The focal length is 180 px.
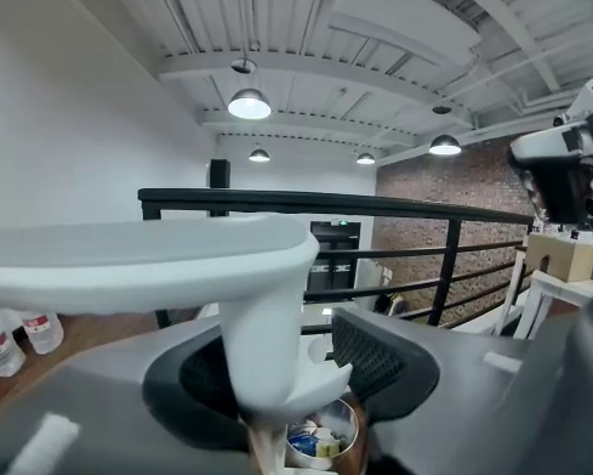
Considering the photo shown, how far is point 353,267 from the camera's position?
278.55 inches

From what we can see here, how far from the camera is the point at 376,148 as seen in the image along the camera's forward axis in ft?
19.47

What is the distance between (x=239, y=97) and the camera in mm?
1591

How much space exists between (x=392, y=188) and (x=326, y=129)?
306.5cm

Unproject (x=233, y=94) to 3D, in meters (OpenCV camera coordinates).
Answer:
(-1.233, -2.815, 2.883)

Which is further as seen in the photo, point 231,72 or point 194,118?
point 194,118

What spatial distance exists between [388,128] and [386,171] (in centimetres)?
222.0

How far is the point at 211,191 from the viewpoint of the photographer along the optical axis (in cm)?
59.6

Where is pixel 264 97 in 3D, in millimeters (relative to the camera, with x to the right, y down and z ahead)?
(-342, -1548, 1692)

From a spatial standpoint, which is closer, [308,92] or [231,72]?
[231,72]

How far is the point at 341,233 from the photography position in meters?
6.68

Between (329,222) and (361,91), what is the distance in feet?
14.36

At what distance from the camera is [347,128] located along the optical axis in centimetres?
404.7

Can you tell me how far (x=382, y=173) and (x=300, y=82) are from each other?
467.0 centimetres

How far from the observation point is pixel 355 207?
0.69 m

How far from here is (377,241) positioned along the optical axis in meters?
6.51

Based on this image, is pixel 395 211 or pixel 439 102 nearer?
pixel 395 211
